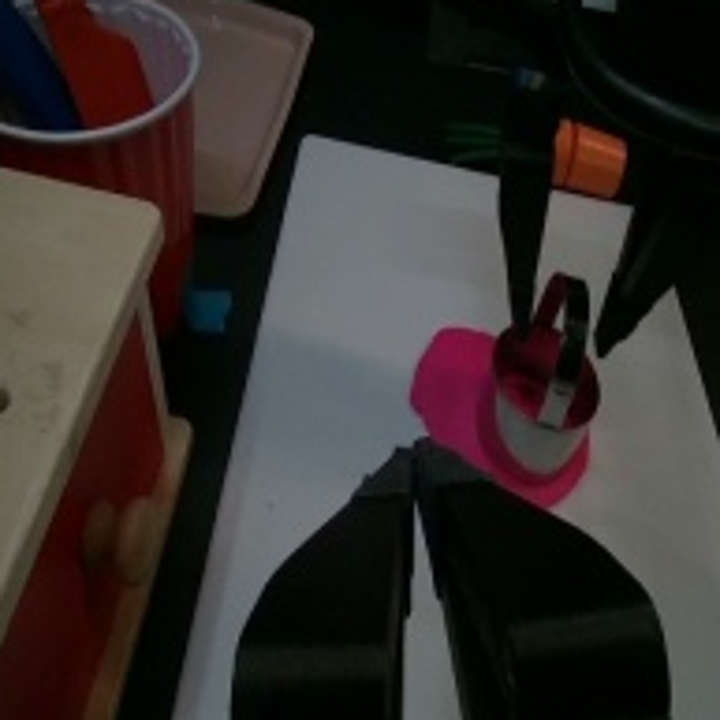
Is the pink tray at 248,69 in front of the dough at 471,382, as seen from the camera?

No

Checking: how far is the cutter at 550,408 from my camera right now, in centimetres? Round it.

Approximately 25cm

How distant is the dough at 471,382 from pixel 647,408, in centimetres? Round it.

Approximately 11cm

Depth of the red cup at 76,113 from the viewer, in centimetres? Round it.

Approximately 28cm

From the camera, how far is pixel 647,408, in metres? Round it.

Approximately 0.33m

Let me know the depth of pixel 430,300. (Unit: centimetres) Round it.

Approximately 36cm

